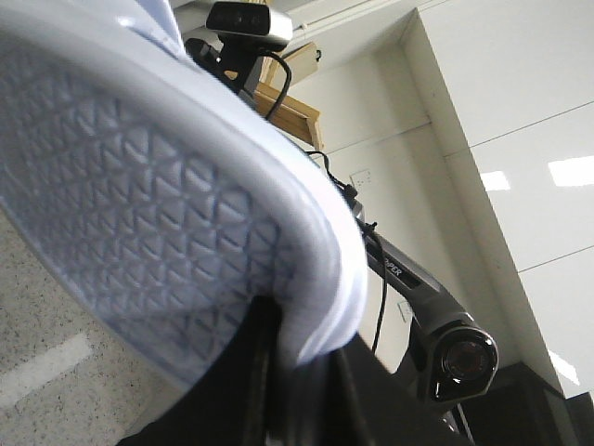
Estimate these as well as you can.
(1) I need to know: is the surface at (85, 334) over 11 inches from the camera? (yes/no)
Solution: Yes.
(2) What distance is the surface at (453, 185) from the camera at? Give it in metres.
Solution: Approximately 1.800 metres.
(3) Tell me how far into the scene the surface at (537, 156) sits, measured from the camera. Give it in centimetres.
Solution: Approximately 144.6 centimetres.
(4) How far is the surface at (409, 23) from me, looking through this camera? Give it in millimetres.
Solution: Approximately 1580 millimetres.
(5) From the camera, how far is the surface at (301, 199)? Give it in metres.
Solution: Approximately 0.090 metres.
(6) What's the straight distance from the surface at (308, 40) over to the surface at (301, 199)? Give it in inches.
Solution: Approximately 57.1 inches.
